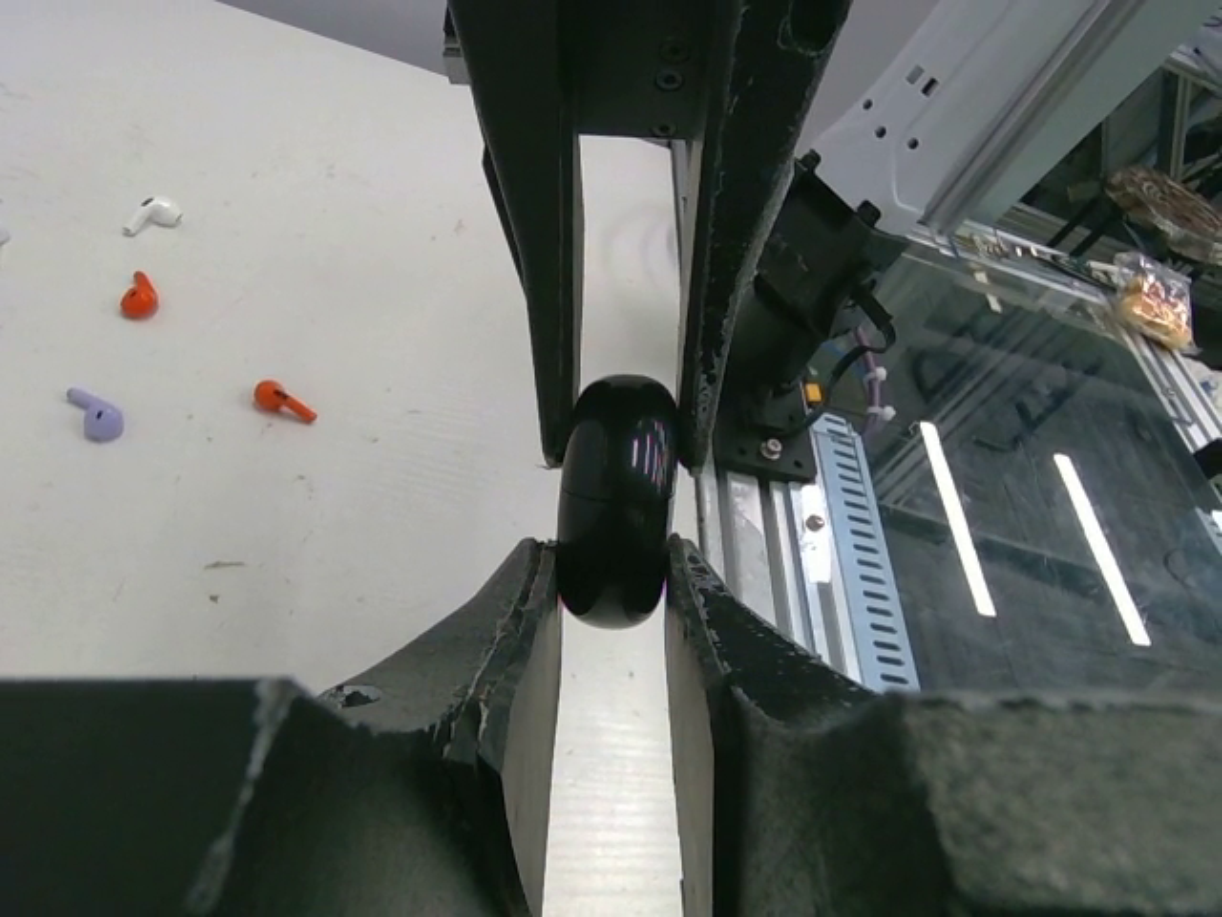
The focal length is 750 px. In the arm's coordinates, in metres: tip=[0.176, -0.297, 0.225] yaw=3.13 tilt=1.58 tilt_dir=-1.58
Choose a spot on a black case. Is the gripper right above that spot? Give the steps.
Black case: pixel (617, 478)
Going straight down, the gripper lands at: (612, 556)
Offset right in the picture ~ -0.007 m
Offset up in the picture ~ -0.001 m
Picture right, in the arm's axes = (cos(yaw), sin(yaw)) = (cos(3.13), sin(3.13)) = (-1.000, 0.012)
Picture up, in the arm's axes = (-sin(yaw), cos(yaw)) = (-0.012, -1.000)
Move = offset right * picture right + offset up * picture up = -0.007 * (-1.000, 0.012) + (-0.001) * (-0.012, -1.000) = (0.007, 0.001) m
Goal = tip + move = (0.176, -0.297) + (0.007, 0.001) = (0.183, -0.296) m
Distance to move = sqrt(0.007**2 + 0.001**2) = 0.007 m
Lined up (within 0.02 m)? 0.007 < 0.02, so yes
